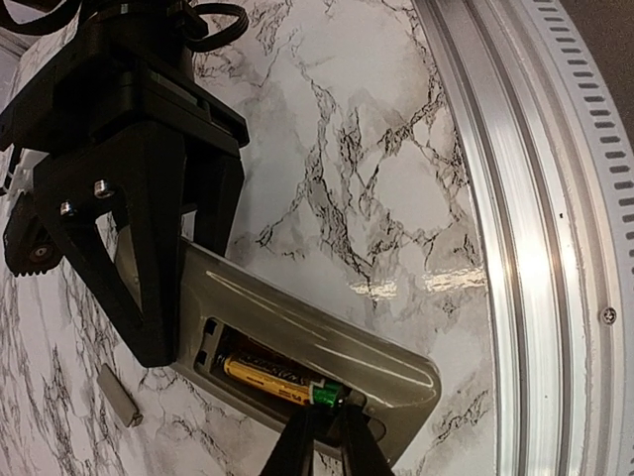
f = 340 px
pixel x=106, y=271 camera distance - 10.3cm
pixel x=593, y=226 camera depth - 15.6cm
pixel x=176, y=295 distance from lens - 10.2cm
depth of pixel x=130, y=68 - 7.8cm
